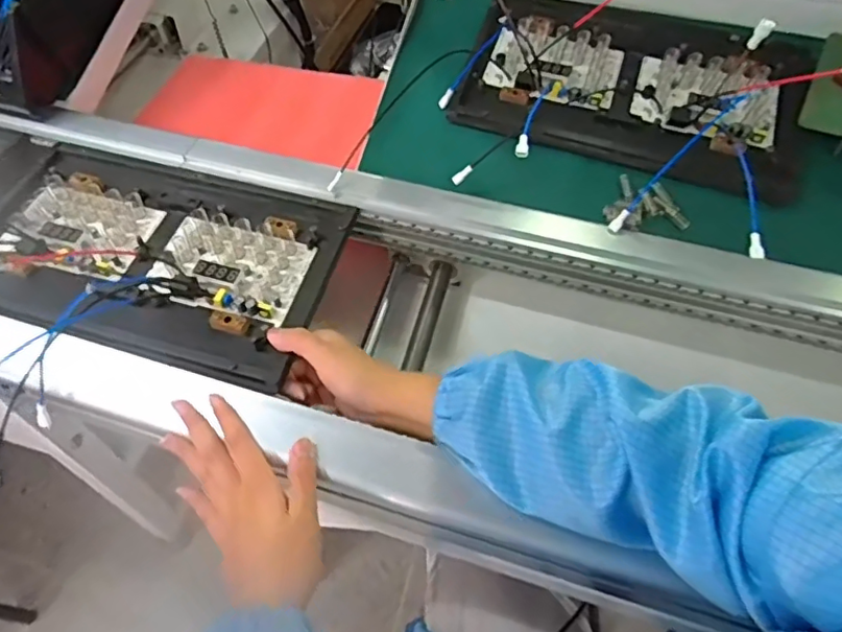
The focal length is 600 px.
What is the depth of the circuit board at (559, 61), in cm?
64.9
